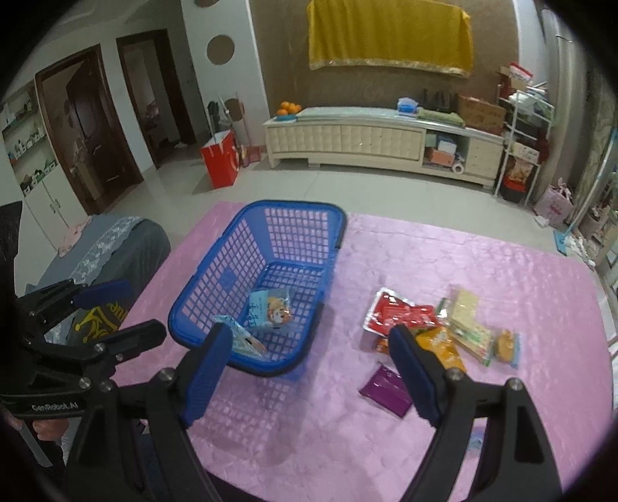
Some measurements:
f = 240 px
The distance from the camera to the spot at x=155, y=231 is 71.7 cm.
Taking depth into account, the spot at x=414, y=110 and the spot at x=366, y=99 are 45.1 cm apart.
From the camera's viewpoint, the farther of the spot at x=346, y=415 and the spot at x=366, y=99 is the spot at x=366, y=99.
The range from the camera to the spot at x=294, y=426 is 26.0 cm.
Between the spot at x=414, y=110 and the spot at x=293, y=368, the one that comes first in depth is the spot at x=293, y=368.
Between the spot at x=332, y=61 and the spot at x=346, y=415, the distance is 189.4 cm.
